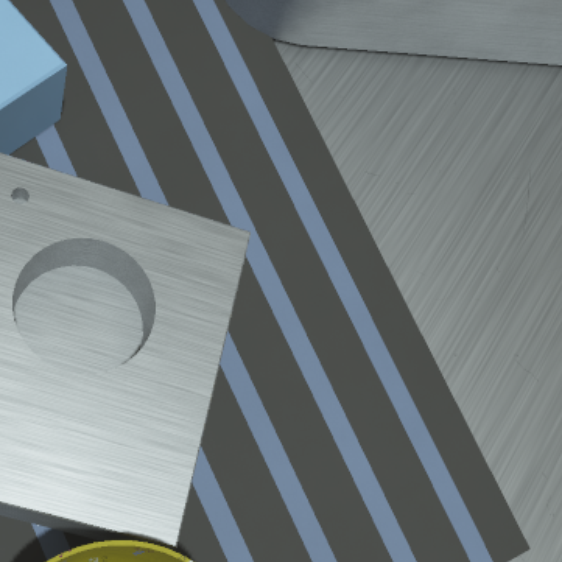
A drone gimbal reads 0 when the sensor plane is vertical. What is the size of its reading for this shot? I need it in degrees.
approx. 64 degrees
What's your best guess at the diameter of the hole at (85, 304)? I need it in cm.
approx. 4.3cm
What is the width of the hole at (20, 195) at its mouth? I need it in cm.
approx. 0.5cm
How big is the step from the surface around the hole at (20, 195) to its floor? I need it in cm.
approx. 0.8cm
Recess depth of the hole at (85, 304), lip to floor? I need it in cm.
approx. 2.5cm
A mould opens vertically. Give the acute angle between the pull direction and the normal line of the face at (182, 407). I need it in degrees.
approx. 0 degrees
